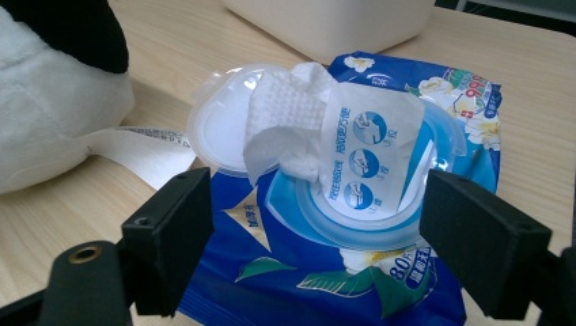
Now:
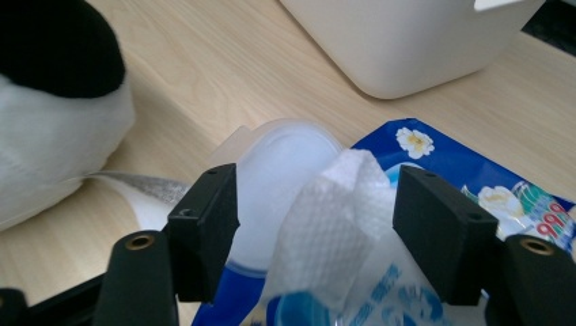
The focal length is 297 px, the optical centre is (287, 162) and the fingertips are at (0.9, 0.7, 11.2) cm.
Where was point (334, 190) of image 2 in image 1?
[291, 77]
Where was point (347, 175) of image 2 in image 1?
[301, 74]
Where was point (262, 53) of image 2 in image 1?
[230, 53]
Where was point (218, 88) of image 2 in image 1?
[195, 81]
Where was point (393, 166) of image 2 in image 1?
[345, 81]
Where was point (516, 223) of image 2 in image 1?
[451, 97]
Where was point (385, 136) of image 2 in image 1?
[336, 66]
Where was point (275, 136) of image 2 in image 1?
[244, 75]
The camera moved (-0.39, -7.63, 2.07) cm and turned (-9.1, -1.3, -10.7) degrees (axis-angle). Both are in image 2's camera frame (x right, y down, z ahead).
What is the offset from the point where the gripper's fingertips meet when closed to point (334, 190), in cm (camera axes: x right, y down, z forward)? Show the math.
Same point in image 1: (291, 77)
Lens distortion: small
Corrected for the turn = (291, 77) rotated by (9.1, 1.3, 10.7) degrees = (319, 26)
Disparity in y = 26 − 190 = -164 px
Pixels from centre = 26 − 162 = -136 px
Depth = (focal length × move down − pixels from centre × move ahead) / disparity = (297 × (-7.63) − (-136) × 2.07) / (-164) = (-2266.11 − (-281.52)) / (-164) = -1984.59 / (-164) = 12.1 cm
Right of the camera = (x − centre x) × depth / focal length = (334 − 287) × 12.1 / 297 = 1.9 cm
Down from the camera = (y − centre y) × depth / focal length = (190 − 162) × 12.1 / 297 = 1.1 cm
From the fingertips = (right, down, depth) − fingertips = (1.9, 1.1, 12.1) − (0.9, 0.7, 11.2) = (1.0, 0.4, 0.9) cm
Between the fingers? maybe
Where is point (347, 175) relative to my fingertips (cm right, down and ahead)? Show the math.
Same point in image 1: (301, 74)
Lens distortion: small
Corrected for the turn = (301, 74) rotated by (9.1, 1.3, 10.7) degrees = (331, 25)
Disparity in y = 25 − 175 = -150 px
Pixels from centre = 25 − 162 = -137 px
Depth = (focal length × move down − pixels from centre × move ahead) / disparity = (297 × (-7.63) − (-137) × 2.07) / (-150) = (-2266.11 − (-283.59)) / (-150) = -1982.52 / (-150) = 13.2 cm
Right of the camera = (x − centre x) × depth / focal length = (347 − 287) × 13.2 / 297 = 2.7 cm
Down from the camera = (y − centre y) × depth / focal length = (175 − 162) × 13.2 / 297 = 0.6 cm
From the fingertips = (right, down, depth) − fingertips = (2.7, 0.6, 13.2) − (0.9, 0.7, 11.2) = (1.8, -0.1, 2.0) cm
Between the fingers? no
